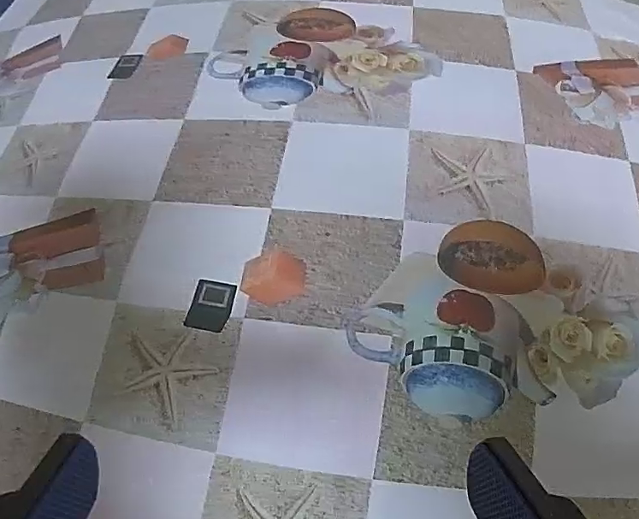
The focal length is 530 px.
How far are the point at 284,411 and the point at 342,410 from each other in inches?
0.98

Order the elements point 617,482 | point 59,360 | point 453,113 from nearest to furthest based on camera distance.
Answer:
point 617,482
point 59,360
point 453,113

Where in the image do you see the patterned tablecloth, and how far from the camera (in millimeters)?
(320, 170), 280 millimeters

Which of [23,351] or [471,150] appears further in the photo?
[471,150]

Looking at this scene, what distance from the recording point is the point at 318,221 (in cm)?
26.4

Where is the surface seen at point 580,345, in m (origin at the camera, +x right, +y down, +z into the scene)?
(0.122, 0.038, 0.222)

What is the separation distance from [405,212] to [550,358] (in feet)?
0.33

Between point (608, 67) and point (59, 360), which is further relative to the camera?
point (608, 67)

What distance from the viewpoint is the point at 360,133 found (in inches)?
11.43

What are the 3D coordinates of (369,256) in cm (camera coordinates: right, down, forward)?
(2.4, -0.1, 25.2)

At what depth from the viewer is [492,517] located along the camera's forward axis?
97 millimetres

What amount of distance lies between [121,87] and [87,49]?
70 millimetres

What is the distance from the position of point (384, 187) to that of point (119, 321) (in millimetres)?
151

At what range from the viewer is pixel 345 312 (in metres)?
0.24

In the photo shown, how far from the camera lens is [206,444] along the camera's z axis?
0.21 m

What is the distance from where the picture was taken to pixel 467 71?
31.0 cm

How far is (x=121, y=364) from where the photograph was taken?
0.767 feet

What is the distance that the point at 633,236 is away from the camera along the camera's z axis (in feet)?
0.81
